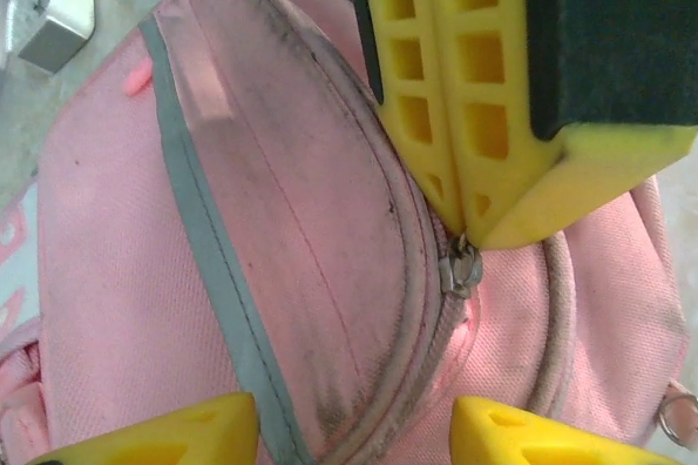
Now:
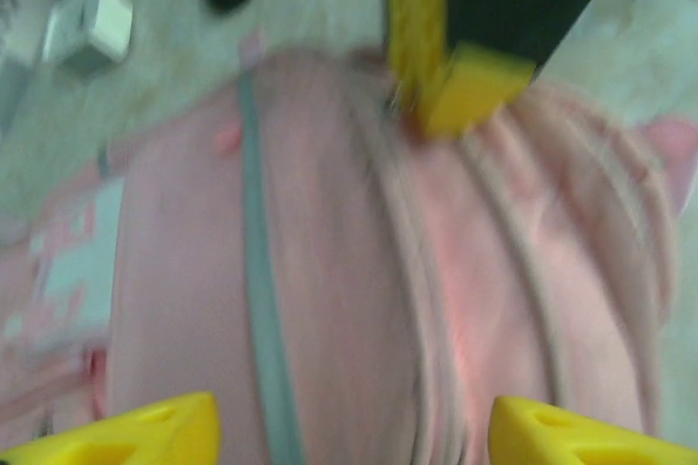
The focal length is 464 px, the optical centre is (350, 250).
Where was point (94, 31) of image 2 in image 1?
[50, 4]
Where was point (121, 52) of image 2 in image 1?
[86, 25]
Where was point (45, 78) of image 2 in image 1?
[18, 74]
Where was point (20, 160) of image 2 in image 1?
[7, 165]
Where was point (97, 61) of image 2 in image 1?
[63, 41]
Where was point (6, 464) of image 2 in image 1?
on the gripper
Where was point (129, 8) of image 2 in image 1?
out of view
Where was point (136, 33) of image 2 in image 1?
[100, 4]
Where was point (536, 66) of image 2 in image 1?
moved
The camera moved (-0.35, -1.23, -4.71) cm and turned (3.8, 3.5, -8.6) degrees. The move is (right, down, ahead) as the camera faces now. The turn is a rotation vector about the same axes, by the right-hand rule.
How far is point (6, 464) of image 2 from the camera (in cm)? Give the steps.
Same point in image 1: it moves with the camera, so can't triangulate
Depth: about 6.5 cm
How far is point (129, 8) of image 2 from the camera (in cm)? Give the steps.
Same point in image 1: out of view, so can't triangulate
Depth: about 52.0 cm
